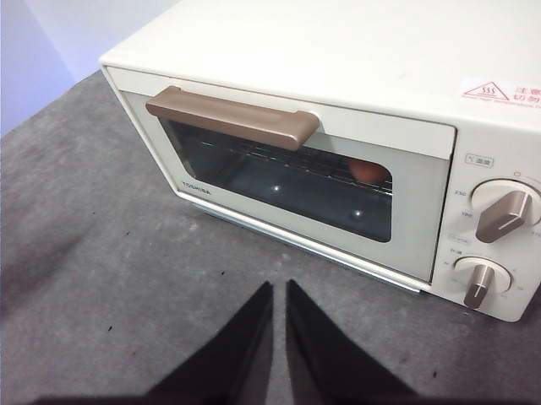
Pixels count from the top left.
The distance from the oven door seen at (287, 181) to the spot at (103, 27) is 927 millimeters.
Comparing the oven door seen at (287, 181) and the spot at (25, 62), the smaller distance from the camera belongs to the oven door seen at (287, 181).
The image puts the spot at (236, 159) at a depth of 479 millimeters.
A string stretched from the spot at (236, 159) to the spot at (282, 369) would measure 256 millimeters.
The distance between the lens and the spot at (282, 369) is 324 millimeters.
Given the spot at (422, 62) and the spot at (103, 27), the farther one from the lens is the spot at (103, 27).
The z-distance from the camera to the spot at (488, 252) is 245 millimeters.
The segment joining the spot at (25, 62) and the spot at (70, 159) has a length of 844 millimeters.
